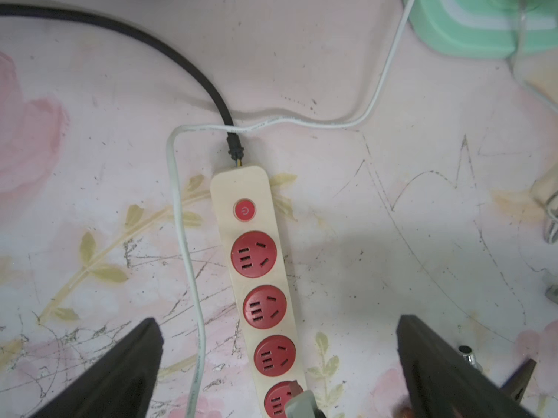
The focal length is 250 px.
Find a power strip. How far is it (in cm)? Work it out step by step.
Pixel: (241, 194)
Endpoints: (235, 297), (288, 287)
Apparent size = sqrt((288 - 235)^2 + (297 - 287)^2) = 54 px
Physical size: about 4.5 cm
Distance = focal length * physical size / apparent size = 250 * 4.5 / 54 = 20.8 cm
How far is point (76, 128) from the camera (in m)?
0.196
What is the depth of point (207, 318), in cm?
23.7
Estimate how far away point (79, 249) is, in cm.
21.1
